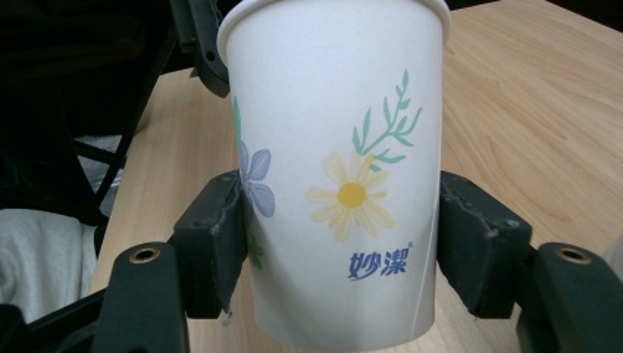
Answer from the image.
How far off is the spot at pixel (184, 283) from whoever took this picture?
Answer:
About 0.065 m.
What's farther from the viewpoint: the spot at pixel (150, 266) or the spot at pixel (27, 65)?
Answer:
The spot at pixel (27, 65).
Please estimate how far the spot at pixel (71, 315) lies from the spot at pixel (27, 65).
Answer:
About 0.348 m.
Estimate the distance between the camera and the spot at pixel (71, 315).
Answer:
About 0.061 m.
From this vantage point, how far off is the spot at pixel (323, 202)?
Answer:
About 0.069 m.
